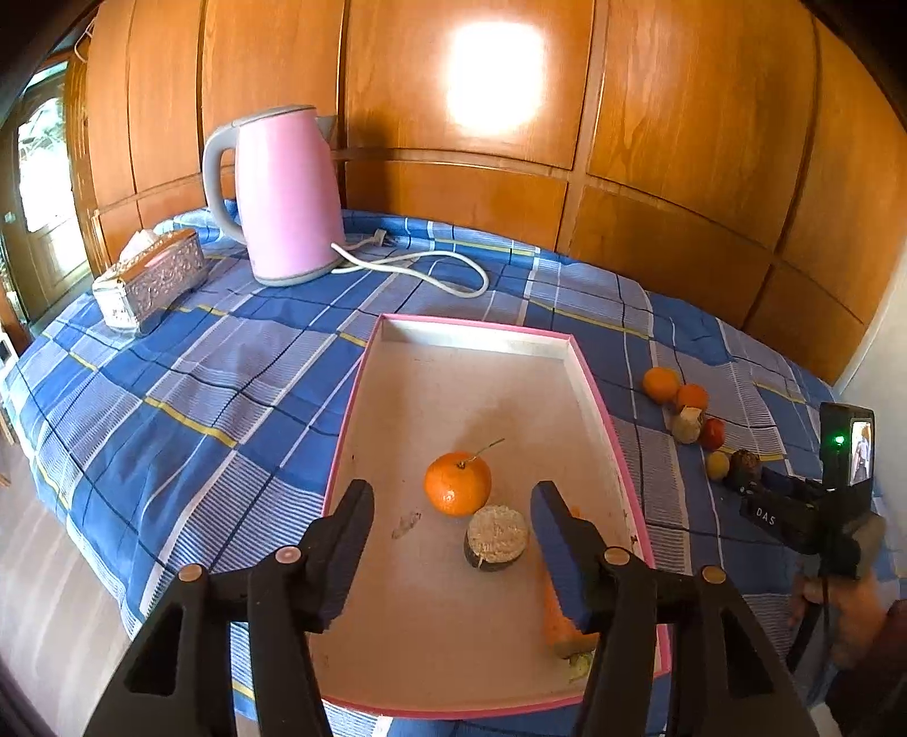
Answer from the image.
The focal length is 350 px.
Query: Turn the image upside down: which of the pink kettle or the orange at column 458, row 479 would now appear lower?
(a) the orange
(b) the pink kettle
Result: (b)
Query: Of the orange at column 458, row 479 or the pink kettle, which would a left-moving sweep hit last?
(a) the orange
(b) the pink kettle
Result: (b)
Query: If the orange at column 458, row 479 and the pink kettle were towed in a line straight toward the camera, would the pink kettle be in front?
(a) yes
(b) no
Result: (b)
Query: If the arm carries something sideways from the pink kettle to the orange at column 458, row 479, which direction does it move across the picture, left or right?
(a) right
(b) left
Result: (a)
Query: If the orange at column 458, row 479 were perfectly sharp in this shot, would any blur on the pink kettle come from it being behind the focus or in front of the focus?
(a) in front of the focus
(b) behind the focus
Result: (b)
Query: A graduated filter darkens the photo progressively toward its top edge. Which of the orange at column 458, row 479 or the pink kettle gets darkened more?
(a) the pink kettle
(b) the orange
Result: (a)
